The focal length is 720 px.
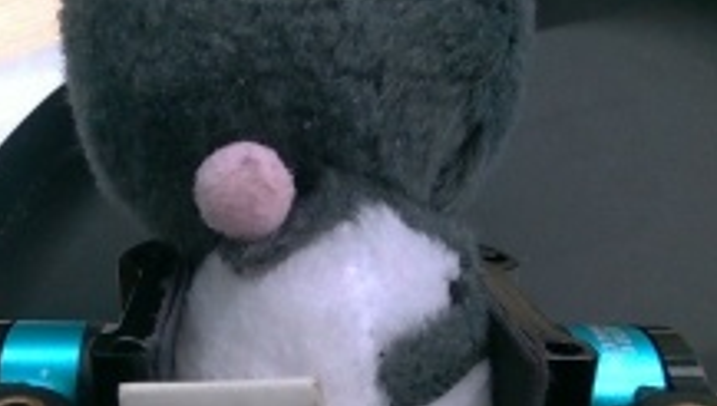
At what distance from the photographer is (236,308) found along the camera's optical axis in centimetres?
7.8

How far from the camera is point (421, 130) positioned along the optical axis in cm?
8.2

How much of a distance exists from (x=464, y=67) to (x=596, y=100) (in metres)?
0.186

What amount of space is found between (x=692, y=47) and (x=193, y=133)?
22.9cm

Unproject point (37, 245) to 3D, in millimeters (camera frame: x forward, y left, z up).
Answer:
(224, 106, -14)

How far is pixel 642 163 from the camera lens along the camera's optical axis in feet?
0.800

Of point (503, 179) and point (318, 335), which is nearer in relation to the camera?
point (318, 335)

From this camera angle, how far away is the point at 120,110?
77 millimetres

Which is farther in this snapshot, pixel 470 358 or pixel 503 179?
pixel 503 179

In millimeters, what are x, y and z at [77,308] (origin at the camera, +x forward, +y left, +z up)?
(213, 88, -33)

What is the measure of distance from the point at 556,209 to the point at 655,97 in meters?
0.054

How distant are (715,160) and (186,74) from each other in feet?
0.696

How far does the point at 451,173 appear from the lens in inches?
3.39

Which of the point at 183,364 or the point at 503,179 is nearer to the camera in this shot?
the point at 183,364

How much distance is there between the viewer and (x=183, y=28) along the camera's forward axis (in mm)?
73

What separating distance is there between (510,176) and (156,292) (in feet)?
0.563

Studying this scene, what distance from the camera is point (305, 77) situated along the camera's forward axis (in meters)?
0.076

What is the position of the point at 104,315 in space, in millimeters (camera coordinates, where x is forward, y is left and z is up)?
(212, 79, -35)

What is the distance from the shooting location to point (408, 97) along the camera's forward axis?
3.15 inches

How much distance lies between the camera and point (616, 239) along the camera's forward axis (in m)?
0.231

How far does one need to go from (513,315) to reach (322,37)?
39mm
